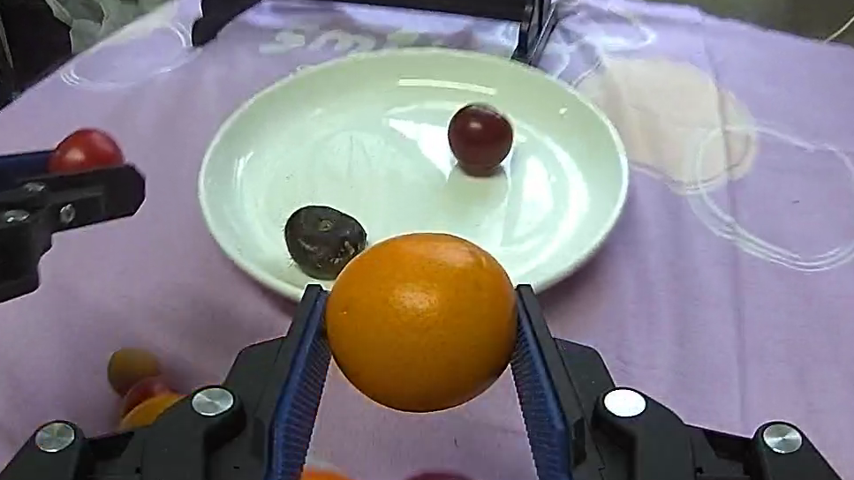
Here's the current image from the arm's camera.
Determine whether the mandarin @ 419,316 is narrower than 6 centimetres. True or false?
true

